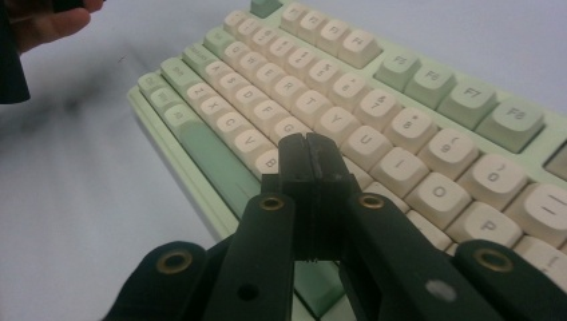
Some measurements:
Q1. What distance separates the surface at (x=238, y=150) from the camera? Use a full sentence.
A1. The distance from the camera to the surface at (x=238, y=150) is 14.7 centimetres.

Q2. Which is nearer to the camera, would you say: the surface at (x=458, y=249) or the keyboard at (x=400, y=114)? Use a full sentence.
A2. Of the surface at (x=458, y=249) and the keyboard at (x=400, y=114), nearest the camera position is the surface at (x=458, y=249).

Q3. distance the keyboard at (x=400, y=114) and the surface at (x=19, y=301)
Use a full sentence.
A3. The keyboard at (x=400, y=114) and the surface at (x=19, y=301) sit about 21.9 centimetres from each other.

